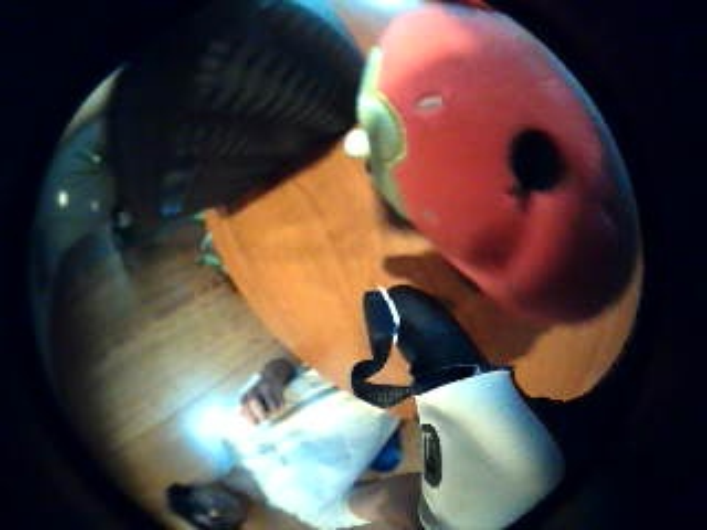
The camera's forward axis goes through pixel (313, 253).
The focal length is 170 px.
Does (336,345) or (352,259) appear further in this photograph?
(336,345)

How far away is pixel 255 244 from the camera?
0.222 m

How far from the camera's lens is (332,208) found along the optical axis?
13.3 cm

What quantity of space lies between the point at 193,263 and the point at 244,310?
62.0 cm

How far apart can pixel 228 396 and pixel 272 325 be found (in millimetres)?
524

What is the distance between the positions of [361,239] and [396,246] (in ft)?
0.088

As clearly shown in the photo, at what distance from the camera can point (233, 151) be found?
73mm

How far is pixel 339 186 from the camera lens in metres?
0.124

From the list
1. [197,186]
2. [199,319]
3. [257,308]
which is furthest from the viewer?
[199,319]

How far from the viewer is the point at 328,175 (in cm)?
12.6

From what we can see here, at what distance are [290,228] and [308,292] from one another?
7.2cm

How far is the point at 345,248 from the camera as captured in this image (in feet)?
0.452

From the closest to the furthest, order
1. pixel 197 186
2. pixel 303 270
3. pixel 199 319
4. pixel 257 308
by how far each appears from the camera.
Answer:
pixel 197 186
pixel 303 270
pixel 257 308
pixel 199 319

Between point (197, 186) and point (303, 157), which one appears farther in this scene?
point (303, 157)

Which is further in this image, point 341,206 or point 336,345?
point 336,345

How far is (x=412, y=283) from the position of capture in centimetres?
11.2

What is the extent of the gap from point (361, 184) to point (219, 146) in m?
0.091

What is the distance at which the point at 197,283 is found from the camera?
37.62 inches

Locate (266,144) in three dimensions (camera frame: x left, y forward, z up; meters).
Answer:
(0.026, 0.083, 0.060)

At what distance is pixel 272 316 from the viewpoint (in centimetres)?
26.6

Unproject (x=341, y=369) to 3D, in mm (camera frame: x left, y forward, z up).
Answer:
(-37, 200, -157)

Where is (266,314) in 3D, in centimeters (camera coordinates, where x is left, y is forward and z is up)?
(8.3, 28.2, -10.7)
